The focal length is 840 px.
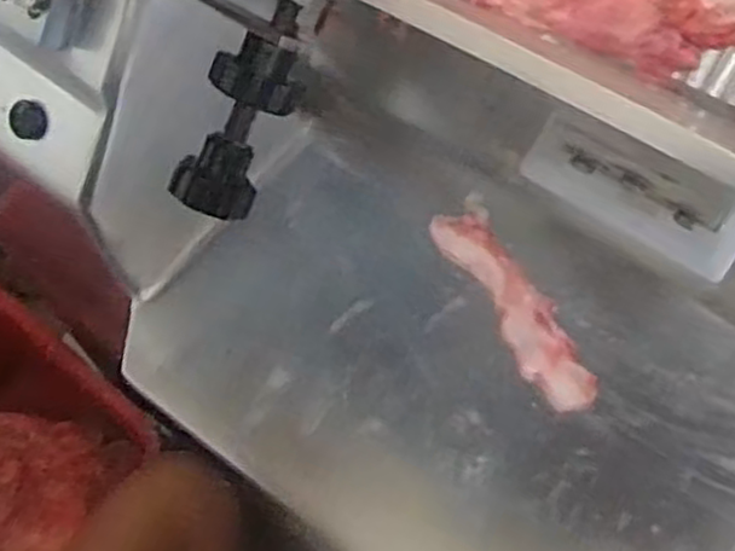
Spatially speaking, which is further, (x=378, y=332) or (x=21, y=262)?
(x=21, y=262)

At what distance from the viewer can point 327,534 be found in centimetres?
42.5

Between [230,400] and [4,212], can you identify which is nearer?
[230,400]

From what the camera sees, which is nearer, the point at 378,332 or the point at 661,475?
the point at 661,475

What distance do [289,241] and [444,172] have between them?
0.348 feet

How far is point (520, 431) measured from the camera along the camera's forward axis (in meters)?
0.438

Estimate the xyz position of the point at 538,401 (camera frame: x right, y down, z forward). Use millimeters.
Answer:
(90, 67, 443)

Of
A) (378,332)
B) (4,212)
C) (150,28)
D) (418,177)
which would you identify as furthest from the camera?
(4,212)

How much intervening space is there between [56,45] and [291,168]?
0.571ft

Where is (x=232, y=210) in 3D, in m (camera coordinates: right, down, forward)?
(-0.047, -0.022, 0.288)

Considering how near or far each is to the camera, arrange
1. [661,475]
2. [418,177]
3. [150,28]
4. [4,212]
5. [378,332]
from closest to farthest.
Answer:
[150,28]
[661,475]
[378,332]
[418,177]
[4,212]

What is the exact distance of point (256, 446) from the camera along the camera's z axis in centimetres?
44.4

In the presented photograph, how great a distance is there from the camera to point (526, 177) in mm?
506

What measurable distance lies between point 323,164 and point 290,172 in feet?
0.069

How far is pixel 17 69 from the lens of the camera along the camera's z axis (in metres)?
0.453

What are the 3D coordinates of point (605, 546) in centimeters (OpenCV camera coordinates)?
(11.6, 13.3, 41.2)

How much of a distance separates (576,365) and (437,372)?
2.93 inches

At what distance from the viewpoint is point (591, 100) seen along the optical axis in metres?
0.227

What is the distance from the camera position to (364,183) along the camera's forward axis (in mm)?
516

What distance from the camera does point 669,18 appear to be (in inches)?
14.84

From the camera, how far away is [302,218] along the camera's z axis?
0.505 m

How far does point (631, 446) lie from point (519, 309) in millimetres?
92

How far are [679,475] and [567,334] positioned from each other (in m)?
0.091
